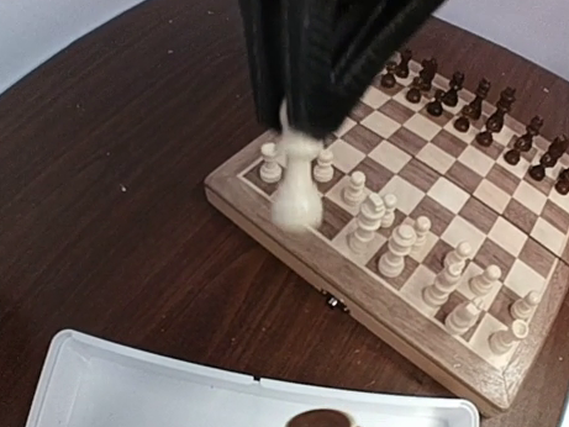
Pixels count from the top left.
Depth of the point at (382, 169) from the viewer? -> approximately 13.5 inches
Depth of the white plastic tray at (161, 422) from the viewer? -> approximately 9.5 inches
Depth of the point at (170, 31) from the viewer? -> approximately 20.6 inches
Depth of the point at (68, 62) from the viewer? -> approximately 19.2 inches
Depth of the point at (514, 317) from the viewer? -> approximately 10.3 inches
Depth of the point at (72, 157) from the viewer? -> approximately 15.1 inches
